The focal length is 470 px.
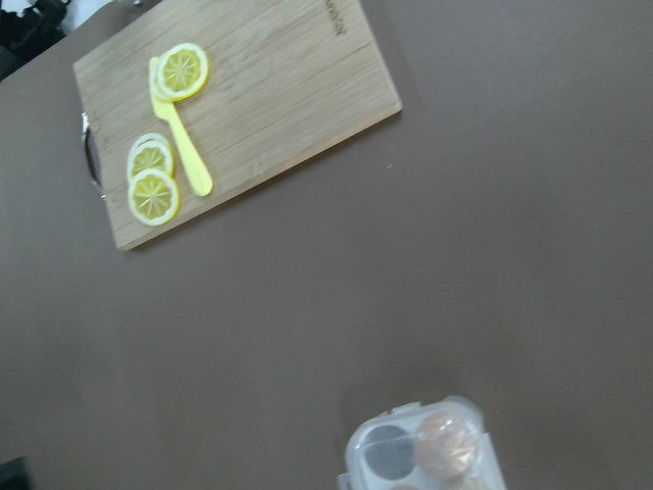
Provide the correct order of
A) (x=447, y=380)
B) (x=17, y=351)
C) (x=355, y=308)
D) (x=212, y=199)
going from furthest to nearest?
(x=17, y=351)
(x=212, y=199)
(x=355, y=308)
(x=447, y=380)

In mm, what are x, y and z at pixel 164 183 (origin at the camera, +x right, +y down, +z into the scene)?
(-164, -61, 475)

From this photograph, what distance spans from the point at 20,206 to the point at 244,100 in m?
0.35

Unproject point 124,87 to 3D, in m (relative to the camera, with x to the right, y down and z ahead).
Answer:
(-0.226, -0.174, 0.525)

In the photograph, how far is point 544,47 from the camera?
0.38m

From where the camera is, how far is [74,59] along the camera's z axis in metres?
0.59

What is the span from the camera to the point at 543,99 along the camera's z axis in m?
0.38

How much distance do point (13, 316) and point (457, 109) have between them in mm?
569

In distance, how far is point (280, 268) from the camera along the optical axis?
45.1 cm

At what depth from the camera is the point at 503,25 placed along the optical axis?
0.40 meters

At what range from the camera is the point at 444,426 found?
33.6 centimetres

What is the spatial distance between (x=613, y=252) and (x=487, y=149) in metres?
0.12

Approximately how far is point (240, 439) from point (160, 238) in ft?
0.73

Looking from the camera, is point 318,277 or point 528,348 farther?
point 318,277

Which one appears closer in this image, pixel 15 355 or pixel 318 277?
pixel 318 277

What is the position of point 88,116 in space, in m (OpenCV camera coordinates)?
(-0.276, -0.146, 0.543)

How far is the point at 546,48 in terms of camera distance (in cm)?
38.0

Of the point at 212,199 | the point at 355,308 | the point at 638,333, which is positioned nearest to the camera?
the point at 638,333

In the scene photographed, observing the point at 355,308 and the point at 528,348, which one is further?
the point at 355,308

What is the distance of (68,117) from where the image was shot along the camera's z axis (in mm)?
581

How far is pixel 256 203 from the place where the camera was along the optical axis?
467 millimetres

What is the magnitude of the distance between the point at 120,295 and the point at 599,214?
471mm

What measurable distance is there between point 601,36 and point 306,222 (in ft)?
0.93
